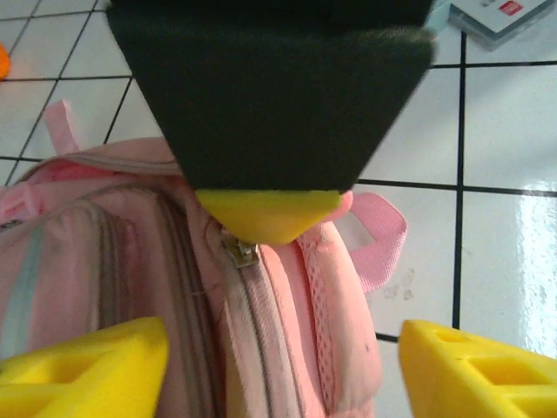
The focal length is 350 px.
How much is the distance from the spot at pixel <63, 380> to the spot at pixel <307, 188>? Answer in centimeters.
around 6.7 cm
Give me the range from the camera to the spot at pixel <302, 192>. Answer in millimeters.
around 79 mm
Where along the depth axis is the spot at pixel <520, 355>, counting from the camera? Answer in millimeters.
around 71 mm
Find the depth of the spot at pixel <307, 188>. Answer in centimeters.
around 7.9 cm
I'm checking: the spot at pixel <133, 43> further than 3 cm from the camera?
yes
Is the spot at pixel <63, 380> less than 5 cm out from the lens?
no
